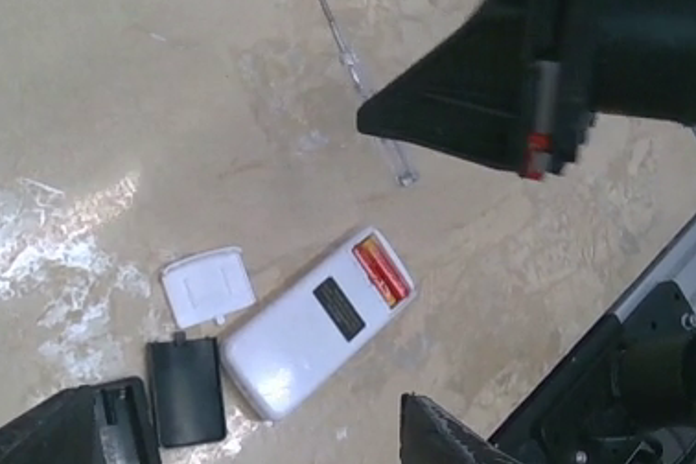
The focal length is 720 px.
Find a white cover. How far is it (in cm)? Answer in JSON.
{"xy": [205, 286], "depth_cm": 39.9}
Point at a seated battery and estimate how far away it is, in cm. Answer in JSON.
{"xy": [378, 271], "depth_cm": 44.0}
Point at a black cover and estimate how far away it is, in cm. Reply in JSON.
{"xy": [185, 391], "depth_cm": 37.9}
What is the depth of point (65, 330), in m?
0.362
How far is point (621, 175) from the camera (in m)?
0.586
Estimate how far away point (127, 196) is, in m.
0.389
